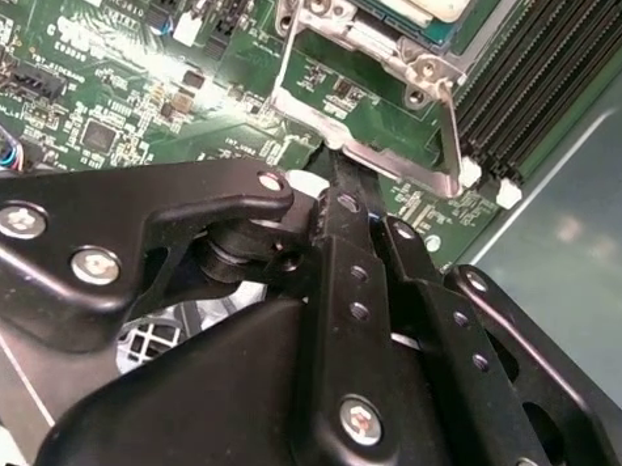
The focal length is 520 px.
From the camera's point of view, how much farther is the spot at pixel (616, 268) than the spot at pixel (490, 364)?

approximately 7.9 cm

Which is further off, the spot at pixel (493, 58) or the spot at pixel (400, 312)?

the spot at pixel (493, 58)

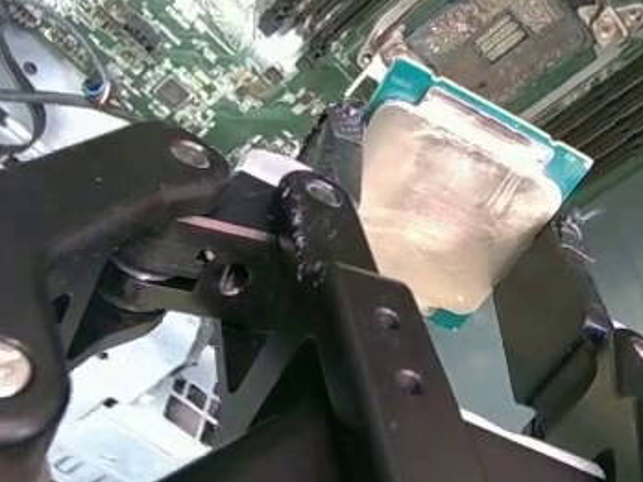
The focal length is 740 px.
From the camera's point of view, how much farther is the spot at pixel (623, 74) than the spot at pixel (26, 168)?

approximately 20.7 cm

Which is further off, the spot at pixel (58, 300) or the spot at pixel (494, 373)?

the spot at pixel (494, 373)

